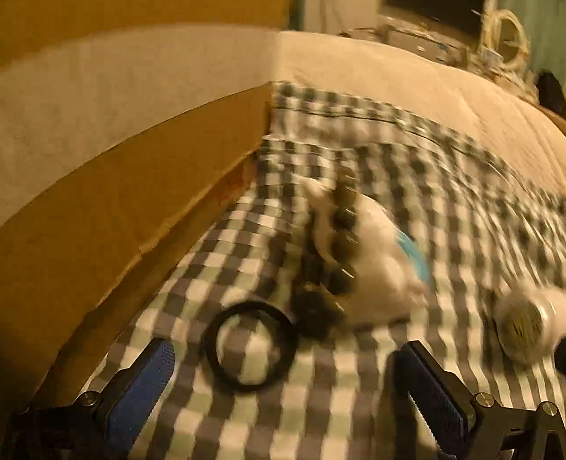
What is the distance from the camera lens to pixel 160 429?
0.07 m

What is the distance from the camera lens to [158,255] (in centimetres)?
10.4

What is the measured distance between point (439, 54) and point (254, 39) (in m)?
1.84

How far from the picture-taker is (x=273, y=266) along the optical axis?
0.13 meters

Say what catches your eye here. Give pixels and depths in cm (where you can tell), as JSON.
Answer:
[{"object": "white toy", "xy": [378, 266], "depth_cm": 9.0}, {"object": "dark bead bracelet", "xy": [343, 244]}, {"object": "checked cloth", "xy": [296, 439], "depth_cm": 7.5}, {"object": "open cardboard box", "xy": [96, 146], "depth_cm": 5.2}, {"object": "black ring", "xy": [250, 346]}]

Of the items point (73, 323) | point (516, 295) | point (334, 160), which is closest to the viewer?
point (73, 323)

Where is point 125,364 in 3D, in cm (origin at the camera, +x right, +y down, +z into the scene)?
(-6.7, 5.5, 9.1)

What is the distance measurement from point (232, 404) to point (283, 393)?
20 mm

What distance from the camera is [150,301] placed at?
116mm

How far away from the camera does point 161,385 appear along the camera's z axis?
3.23 inches

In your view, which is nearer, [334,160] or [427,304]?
[427,304]

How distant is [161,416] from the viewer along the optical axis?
77mm

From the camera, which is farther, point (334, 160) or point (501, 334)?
point (334, 160)

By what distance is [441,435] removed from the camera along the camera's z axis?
57 millimetres

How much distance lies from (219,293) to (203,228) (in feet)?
0.13

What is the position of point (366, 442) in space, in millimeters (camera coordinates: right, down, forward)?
(31, 76, 73)

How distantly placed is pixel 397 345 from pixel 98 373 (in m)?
0.13

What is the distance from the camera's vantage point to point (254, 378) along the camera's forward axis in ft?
0.30
